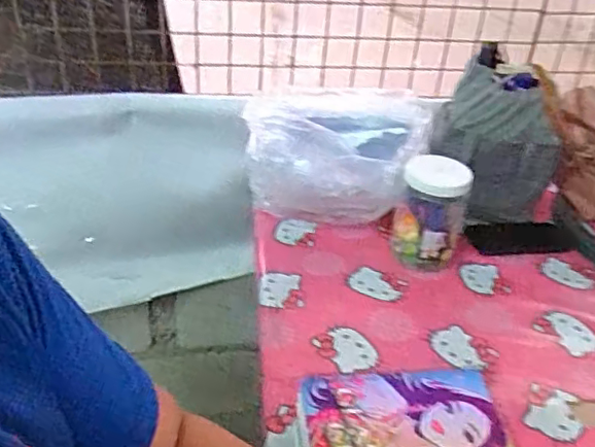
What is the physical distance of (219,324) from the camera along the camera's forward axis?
1.229 metres

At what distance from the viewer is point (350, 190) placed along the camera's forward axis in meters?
0.917

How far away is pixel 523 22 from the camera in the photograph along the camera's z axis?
105.3 cm

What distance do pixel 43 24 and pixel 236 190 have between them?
1.393 feet

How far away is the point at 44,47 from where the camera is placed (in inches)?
38.73

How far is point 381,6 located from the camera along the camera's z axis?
39.82 inches

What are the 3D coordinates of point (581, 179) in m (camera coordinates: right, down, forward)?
(0.494, -0.076, 1.027)

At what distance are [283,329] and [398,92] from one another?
0.462 metres

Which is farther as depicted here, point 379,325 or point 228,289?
point 228,289

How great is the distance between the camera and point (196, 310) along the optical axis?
120.7 cm

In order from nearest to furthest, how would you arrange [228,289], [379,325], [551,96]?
[379,325]
[551,96]
[228,289]

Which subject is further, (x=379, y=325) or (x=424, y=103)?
(x=424, y=103)

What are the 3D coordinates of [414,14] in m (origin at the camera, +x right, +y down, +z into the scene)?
(0.204, -0.365, 1.032)

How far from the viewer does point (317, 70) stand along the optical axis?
1025 millimetres

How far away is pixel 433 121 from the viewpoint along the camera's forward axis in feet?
3.285

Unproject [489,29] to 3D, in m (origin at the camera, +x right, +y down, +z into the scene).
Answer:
(0.342, -0.345, 1.049)

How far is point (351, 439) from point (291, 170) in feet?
1.488

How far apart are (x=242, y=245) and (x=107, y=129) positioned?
333 mm

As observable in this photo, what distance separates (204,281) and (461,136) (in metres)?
0.570

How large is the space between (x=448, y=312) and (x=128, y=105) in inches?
24.90

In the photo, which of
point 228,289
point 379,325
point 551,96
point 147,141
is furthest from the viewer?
point 228,289

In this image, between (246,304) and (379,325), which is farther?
(246,304)

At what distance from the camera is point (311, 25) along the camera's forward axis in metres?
1.013
